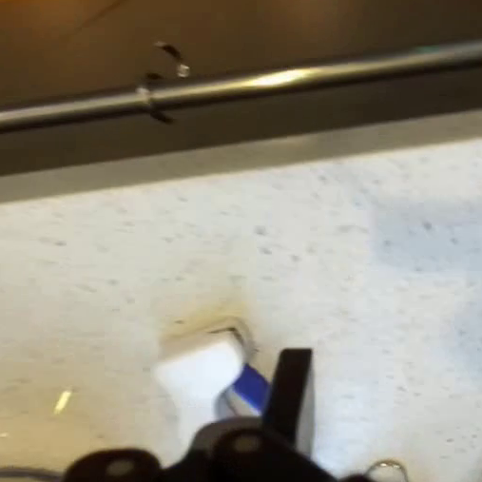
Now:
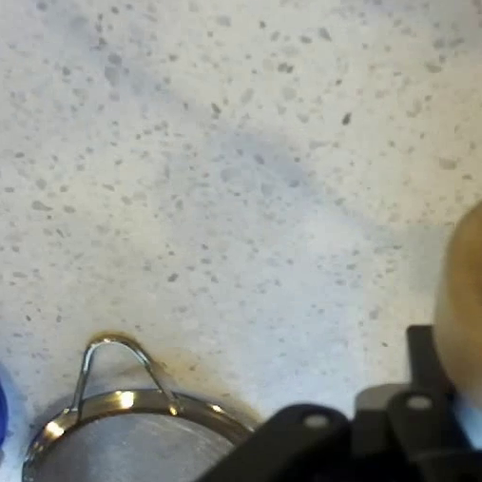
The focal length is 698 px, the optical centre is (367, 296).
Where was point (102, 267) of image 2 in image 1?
[414, 426]
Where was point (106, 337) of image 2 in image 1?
[390, 462]
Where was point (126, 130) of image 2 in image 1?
[475, 366]
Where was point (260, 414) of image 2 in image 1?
out of view
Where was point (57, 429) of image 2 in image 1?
out of view
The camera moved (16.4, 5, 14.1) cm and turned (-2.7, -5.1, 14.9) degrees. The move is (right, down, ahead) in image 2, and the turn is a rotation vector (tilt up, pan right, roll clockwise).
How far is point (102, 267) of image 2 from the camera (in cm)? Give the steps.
Match in image 1: (414, 426)
Lens distortion: small
Without the rotation = (414, 426) rotated by (2.7, 5.1, -14.9) degrees = (504, 369)
Parallax in x = 504 − 102 = 402 px
Pixels from centre = 504 − 367 = 137 px
Depth = (focal length × move right − pixels from centre × move ahead) / parallax = (698 × 16.4 − 137 × 14.1) / 402 = (11447.2 − 1931.7) / 402 = 9515.5 / 402 = 23.7 cm
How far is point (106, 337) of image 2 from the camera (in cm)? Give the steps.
Match in image 1: (390, 462)
Lens distortion: small
Without the rotation = (390, 462) rotated by (2.7, 5.1, -14.9) degrees = (489, 410)
Parallax in x = 489 − 106 = 383 px
Pixels from centre = 489 − 367 = 122 px
Depth = (focal length × move right − pixels from centre × move ahead) / parallax = (698 × 16.4 − 122 × 14.1) / 383 = (11447.2 − 1720.2) / 383 = 9727 / 383 = 25.4 cm
